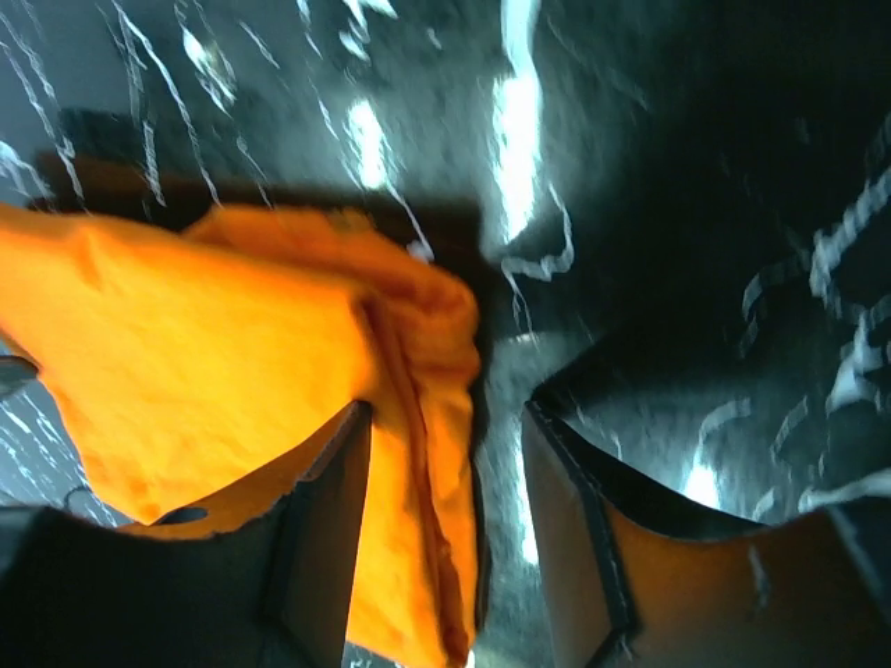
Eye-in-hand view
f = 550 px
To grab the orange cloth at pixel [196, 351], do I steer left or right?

Left.

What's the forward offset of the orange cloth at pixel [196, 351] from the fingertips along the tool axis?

2.9 centimeters.

